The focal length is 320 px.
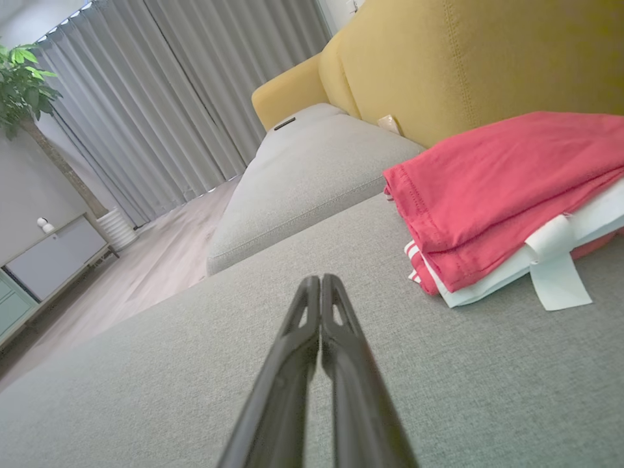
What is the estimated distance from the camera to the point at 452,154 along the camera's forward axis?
26.1cm

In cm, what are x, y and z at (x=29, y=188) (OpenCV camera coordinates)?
(-248.5, -40.5, 282.4)

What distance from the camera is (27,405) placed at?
0.386 m

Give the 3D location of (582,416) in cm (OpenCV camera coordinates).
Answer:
(12.3, 8.3, 13.3)

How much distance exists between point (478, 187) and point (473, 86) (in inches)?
15.26

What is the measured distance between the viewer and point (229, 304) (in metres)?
0.352

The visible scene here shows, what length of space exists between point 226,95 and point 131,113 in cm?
104.6

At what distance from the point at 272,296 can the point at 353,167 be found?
443 millimetres

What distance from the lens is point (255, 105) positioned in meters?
2.840

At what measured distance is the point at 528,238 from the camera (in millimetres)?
190

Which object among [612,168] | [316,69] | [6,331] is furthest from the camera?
[316,69]

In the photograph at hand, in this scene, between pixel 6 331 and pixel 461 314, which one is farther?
pixel 6 331

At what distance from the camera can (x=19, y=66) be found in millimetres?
2703

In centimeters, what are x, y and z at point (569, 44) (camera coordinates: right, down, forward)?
(39.8, -29.3, 49.4)

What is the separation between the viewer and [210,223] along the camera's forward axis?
2.467m

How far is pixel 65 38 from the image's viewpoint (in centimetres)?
325.0

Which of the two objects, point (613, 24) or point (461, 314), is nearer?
point (461, 314)

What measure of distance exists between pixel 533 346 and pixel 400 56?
27.12 inches

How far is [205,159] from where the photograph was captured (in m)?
3.775

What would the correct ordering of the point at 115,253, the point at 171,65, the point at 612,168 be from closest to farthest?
the point at 612,168
the point at 115,253
the point at 171,65

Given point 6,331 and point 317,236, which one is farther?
point 6,331

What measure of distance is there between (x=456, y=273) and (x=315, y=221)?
0.470 meters

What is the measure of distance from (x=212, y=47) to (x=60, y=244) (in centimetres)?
233.5
